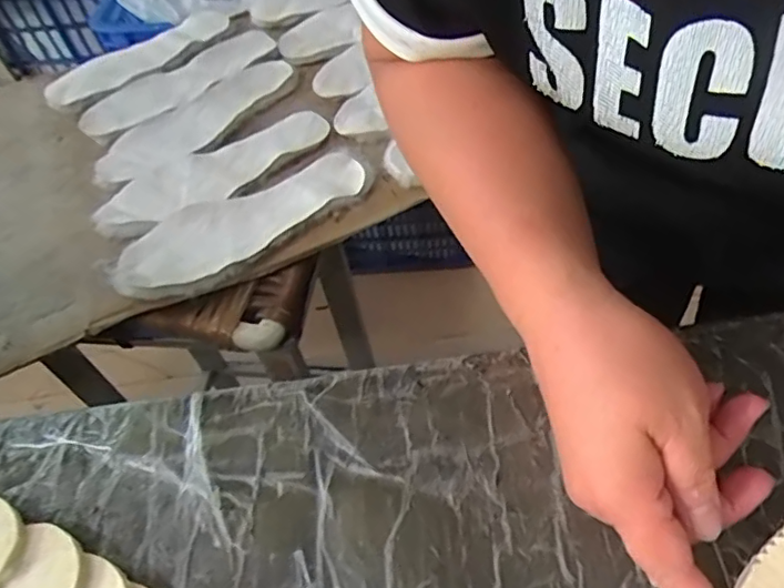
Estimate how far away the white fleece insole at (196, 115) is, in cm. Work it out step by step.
Endpoints: (96, 179), (295, 71)
Actual size ≈ 27.3 cm
Size in pixels = √((295 − 96)² + (179 − 71)²) = 226 px
Focal length ≈ 620 px
Distance from the camera = focal length × actual size / size in pixels = 620 × 27.3 / 226 = 74.9 cm
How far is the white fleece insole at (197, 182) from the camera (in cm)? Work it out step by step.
Endpoints: (95, 224), (328, 125)
Actual size ≈ 28.1 cm
Size in pixels = √((328 − 95)² + (224 − 125)²) = 253 px
Distance from the camera = focal length × actual size / size in pixels = 620 × 28.1 / 253 = 68.9 cm
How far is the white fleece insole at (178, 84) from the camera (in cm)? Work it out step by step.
Endpoints: (81, 128), (273, 39)
Actual size ≈ 27.4 cm
Size in pixels = √((273 − 81)² + (128 − 39)²) = 212 px
Distance from the camera = focal length × actual size / size in pixels = 620 × 27.4 / 212 = 80.1 cm
